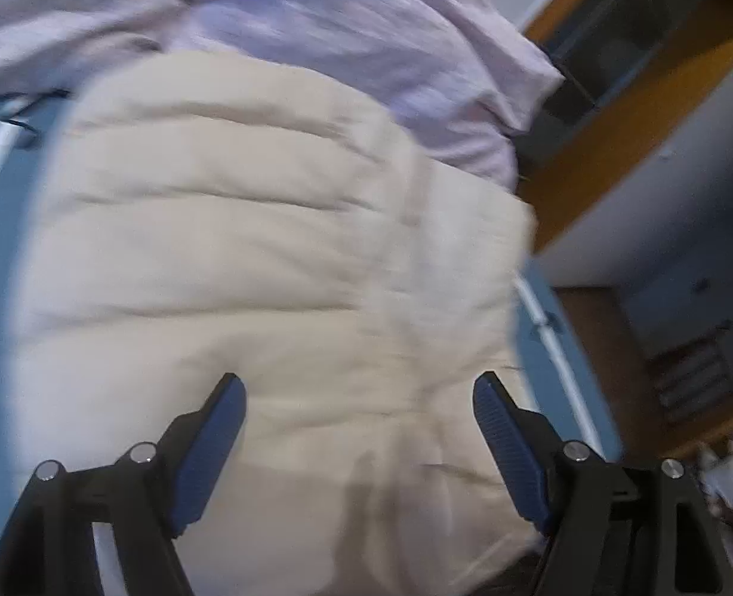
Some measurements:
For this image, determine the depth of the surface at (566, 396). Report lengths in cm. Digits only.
44.2
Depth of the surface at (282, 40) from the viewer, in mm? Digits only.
311
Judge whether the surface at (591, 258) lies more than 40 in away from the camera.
Yes
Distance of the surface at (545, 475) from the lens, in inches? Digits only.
2.7
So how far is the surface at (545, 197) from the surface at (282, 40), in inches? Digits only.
61.9
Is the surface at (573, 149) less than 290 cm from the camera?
Yes
